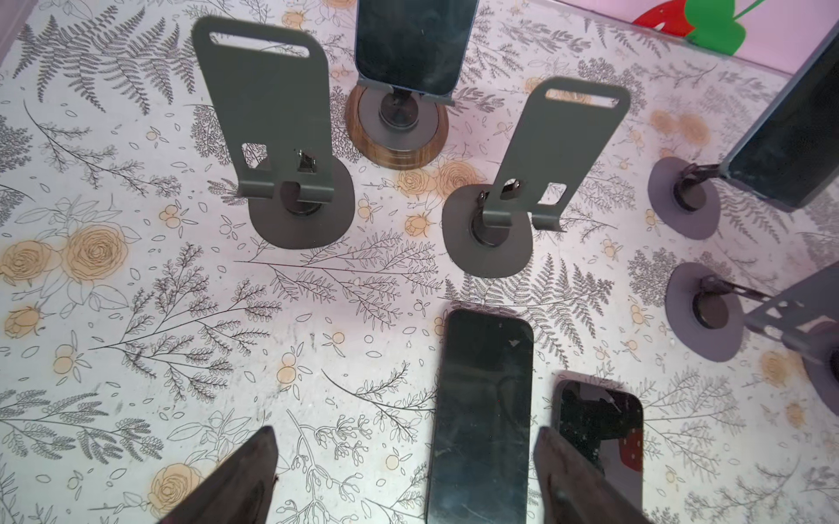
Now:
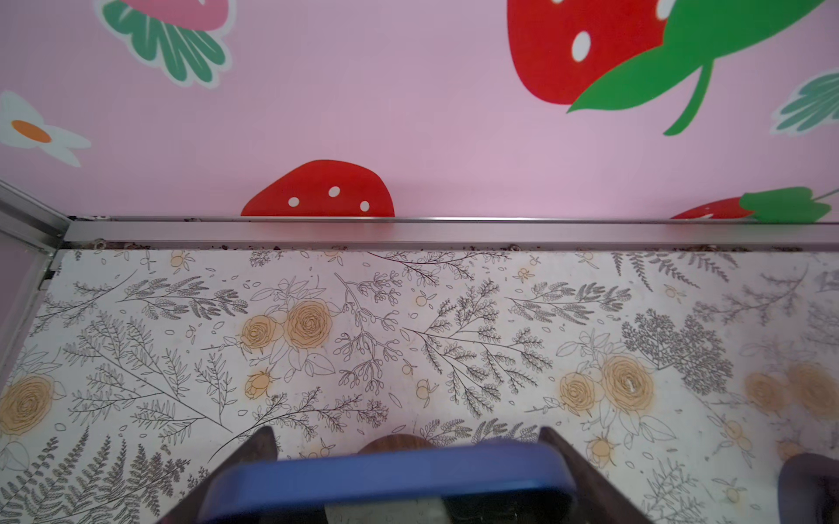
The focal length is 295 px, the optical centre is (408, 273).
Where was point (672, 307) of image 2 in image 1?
[617, 60]
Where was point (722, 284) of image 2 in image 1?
[655, 58]
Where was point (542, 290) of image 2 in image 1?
[527, 24]
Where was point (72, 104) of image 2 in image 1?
out of view
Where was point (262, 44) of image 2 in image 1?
out of view
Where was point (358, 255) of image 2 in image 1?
out of view
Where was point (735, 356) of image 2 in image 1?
[650, 99]
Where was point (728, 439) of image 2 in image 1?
[630, 138]
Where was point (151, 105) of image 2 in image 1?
out of view
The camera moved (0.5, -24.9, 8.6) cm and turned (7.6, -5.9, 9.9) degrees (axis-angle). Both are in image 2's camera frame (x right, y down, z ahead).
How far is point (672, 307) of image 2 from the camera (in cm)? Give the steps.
Match in image 1: (617, 60)
Lens distortion: small, but non-square pixels can throw off triangulation
Depth by eye ≈ 25.5 cm
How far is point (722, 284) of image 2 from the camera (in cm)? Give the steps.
Match in image 1: (655, 58)
Lens distortion: small, but non-square pixels can throw off triangulation
Depth by eye ≈ 26.2 cm
